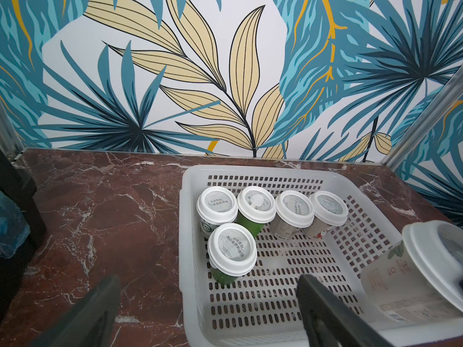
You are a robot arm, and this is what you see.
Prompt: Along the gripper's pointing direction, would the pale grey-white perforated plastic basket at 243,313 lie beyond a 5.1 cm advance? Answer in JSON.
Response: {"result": true}

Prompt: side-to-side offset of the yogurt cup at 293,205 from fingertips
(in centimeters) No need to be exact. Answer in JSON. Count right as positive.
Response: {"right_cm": 16}

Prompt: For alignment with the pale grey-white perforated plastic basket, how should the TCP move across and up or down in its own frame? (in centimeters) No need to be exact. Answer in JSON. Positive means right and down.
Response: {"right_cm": 5, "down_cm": 22}

